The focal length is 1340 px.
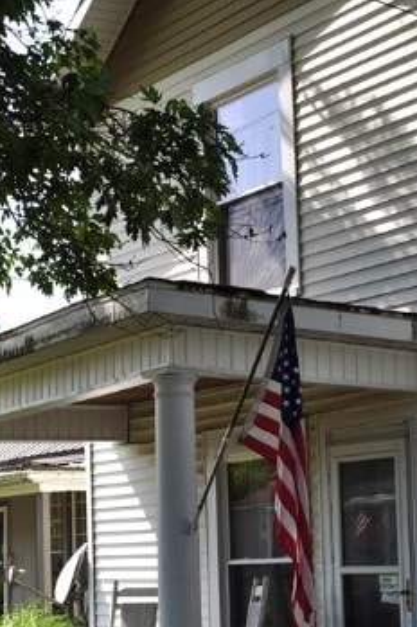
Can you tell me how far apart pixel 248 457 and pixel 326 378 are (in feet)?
7.71

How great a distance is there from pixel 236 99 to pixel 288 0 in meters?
0.94

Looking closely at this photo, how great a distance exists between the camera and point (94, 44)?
822cm

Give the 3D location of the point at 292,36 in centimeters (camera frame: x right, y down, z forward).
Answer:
(63, -208, 1026)

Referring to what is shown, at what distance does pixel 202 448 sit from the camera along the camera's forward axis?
1066cm

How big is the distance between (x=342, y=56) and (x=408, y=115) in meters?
0.89

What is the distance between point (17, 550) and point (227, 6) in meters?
9.56

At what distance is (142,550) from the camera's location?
11593 mm

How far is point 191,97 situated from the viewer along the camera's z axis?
37.1 ft

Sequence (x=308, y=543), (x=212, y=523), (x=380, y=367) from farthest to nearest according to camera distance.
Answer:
(x=212, y=523) > (x=380, y=367) > (x=308, y=543)

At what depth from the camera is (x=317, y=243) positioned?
32.3 feet

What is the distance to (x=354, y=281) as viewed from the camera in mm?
9485

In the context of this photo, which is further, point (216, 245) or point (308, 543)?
point (216, 245)

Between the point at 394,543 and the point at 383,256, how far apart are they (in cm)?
199

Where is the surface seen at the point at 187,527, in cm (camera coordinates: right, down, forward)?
(-12, 118, 731)

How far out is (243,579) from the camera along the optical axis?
10166 millimetres

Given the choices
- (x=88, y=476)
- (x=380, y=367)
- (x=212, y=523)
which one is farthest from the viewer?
(x=88, y=476)

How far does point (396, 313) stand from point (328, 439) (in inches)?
63.2

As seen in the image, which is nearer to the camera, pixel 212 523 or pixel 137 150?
pixel 137 150

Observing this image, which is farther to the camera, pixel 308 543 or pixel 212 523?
pixel 212 523

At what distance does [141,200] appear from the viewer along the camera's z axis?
24.3 ft

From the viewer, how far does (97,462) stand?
40.3 feet

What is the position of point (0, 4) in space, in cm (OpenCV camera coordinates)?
(-99, -147, 660)
